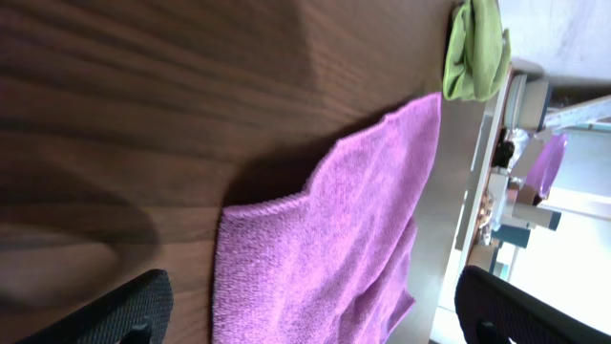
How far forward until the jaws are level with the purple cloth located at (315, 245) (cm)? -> approx. 7.6 cm
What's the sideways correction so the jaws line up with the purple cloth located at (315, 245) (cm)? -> right: 0.5 cm
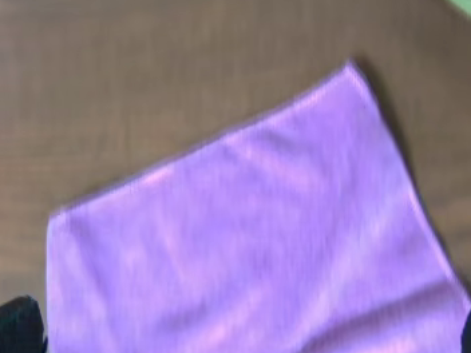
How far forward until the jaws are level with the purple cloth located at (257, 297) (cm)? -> approx. 15.8 cm
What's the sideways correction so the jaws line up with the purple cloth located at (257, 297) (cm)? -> right: 0.5 cm
